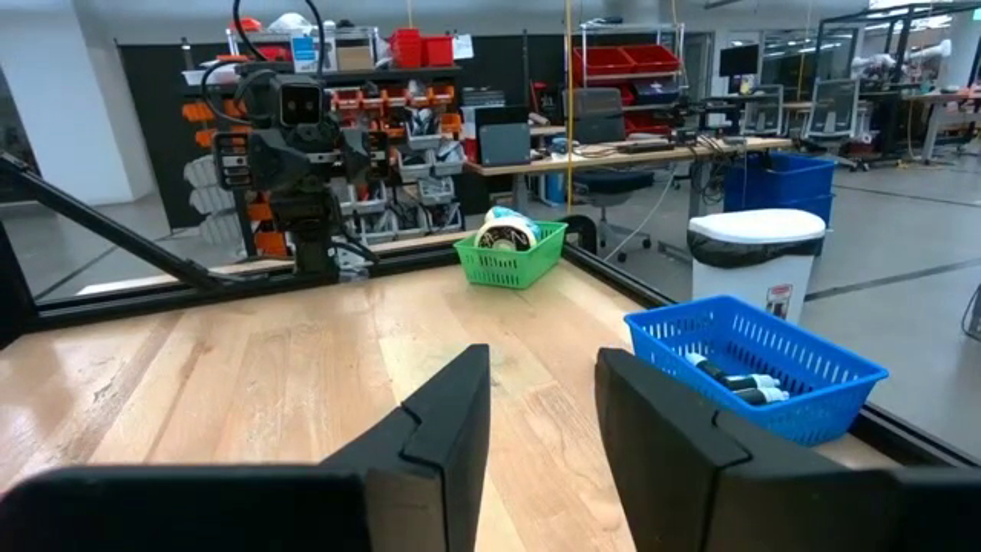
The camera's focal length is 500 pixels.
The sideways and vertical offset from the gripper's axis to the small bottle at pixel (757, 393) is 187 millimetres right and 154 millimetres down.
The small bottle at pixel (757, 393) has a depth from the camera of 368 millimetres.
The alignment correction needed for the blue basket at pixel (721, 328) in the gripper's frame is 197 millimetres right and 145 millimetres down.
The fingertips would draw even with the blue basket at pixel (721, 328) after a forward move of 310 millimetres.
